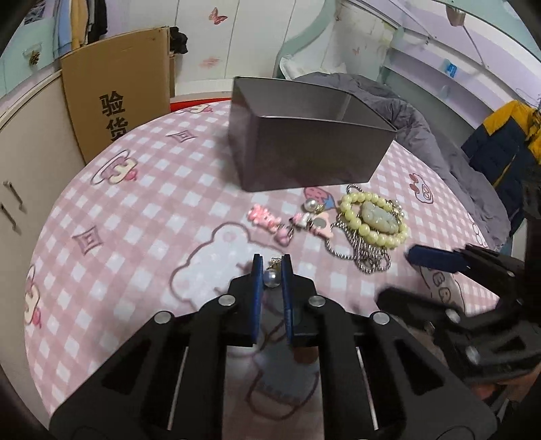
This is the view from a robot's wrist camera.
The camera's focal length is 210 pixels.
| real distance pixel <337, 86> to pixel <259, 51> (inches) | 24.2 |
| pixel <281, 151> vs pixel <311, 69> nearer | pixel <281, 151> |
| pixel <259, 51> distance from viewpoint (inches) | 46.9 |
| closer to camera (pixel <337, 86> vs pixel <379, 78>) | pixel <337, 86> |
| pixel <309, 261> camera range (inches) | 5.4 |
